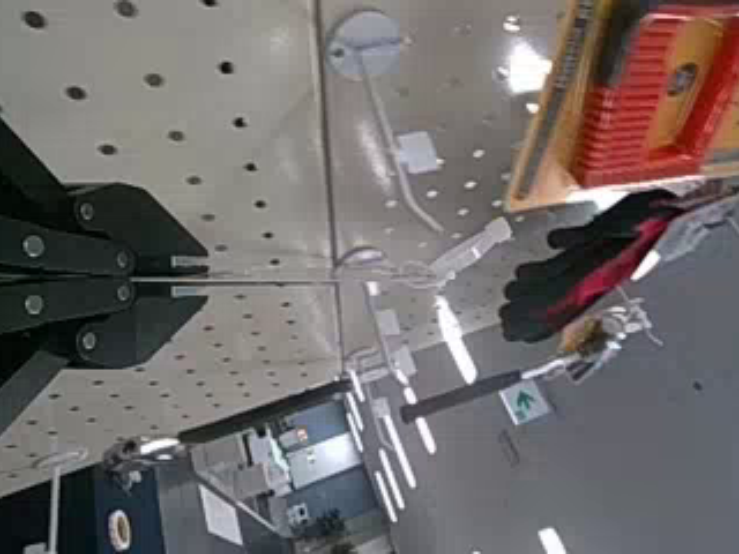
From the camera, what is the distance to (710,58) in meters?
0.197

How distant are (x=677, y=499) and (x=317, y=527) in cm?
360.7

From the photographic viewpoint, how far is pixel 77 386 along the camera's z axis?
37.8 centimetres

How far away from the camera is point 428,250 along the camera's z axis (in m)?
0.397

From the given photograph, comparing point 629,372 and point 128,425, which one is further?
point 629,372

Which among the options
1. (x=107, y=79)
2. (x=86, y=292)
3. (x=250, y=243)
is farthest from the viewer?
(x=250, y=243)

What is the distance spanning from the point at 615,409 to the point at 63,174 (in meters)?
2.197

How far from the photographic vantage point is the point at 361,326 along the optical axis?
46.8cm

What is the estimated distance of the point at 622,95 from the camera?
18.3 cm

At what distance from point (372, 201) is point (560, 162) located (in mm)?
137

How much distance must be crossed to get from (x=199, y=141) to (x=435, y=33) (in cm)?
12.2

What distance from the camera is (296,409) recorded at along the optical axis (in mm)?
323

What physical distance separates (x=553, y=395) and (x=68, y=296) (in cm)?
252.2

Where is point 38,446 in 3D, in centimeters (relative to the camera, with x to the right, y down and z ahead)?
(-27.1, 14.0, 43.2)

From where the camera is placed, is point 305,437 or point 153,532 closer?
point 153,532

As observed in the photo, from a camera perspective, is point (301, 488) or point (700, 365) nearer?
point (700, 365)

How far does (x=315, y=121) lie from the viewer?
0.254 meters

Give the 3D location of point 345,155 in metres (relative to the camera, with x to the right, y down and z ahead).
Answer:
(-0.013, -0.067, 0.281)

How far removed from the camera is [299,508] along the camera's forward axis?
474.4 cm

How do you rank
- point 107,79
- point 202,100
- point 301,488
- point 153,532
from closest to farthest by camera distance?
point 107,79 → point 202,100 → point 153,532 → point 301,488

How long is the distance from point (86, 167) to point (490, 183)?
24.1 cm

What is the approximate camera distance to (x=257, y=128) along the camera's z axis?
246 millimetres

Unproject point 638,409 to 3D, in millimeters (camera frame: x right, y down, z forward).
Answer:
(1065, 527, 1886)
